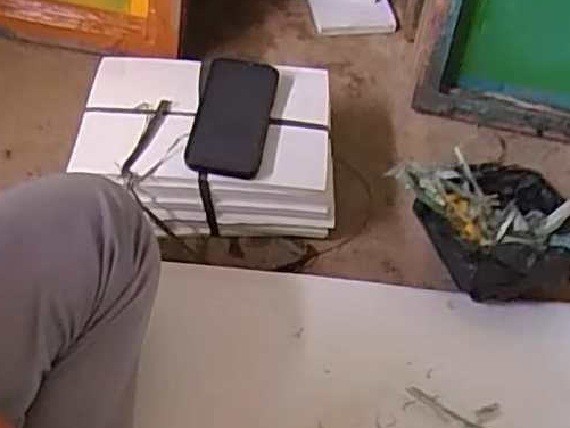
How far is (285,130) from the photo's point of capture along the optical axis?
773mm

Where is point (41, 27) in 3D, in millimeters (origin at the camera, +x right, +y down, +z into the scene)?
(-321, -245, 939)

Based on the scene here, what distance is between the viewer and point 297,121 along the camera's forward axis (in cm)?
77.7

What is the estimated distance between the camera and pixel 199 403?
62.1 cm

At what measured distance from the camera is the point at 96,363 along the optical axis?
1.723ft

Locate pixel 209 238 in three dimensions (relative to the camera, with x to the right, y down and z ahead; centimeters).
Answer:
(-8.4, 2.7, 78.6)

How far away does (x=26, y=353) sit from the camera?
1.622 feet

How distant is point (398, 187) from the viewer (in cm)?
83.9

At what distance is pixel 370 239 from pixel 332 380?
7.88 inches

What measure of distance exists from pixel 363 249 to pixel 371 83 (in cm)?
29.5

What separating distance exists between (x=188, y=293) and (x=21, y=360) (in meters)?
0.23

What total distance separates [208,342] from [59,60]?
1.542 ft

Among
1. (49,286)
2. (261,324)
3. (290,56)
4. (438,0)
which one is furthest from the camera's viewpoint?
(290,56)

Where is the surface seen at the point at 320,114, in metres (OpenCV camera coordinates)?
(0.038, -0.108, 0.776)

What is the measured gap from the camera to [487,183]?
2.488ft

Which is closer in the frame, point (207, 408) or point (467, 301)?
point (207, 408)

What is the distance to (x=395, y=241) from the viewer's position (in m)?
0.80

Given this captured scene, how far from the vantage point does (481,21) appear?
0.87 metres

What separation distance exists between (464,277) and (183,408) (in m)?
0.30

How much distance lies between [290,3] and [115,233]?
61.5 cm

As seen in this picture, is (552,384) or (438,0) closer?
(552,384)

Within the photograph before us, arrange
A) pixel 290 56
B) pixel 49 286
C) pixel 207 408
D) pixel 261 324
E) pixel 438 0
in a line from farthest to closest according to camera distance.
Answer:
1. pixel 290 56
2. pixel 438 0
3. pixel 261 324
4. pixel 207 408
5. pixel 49 286
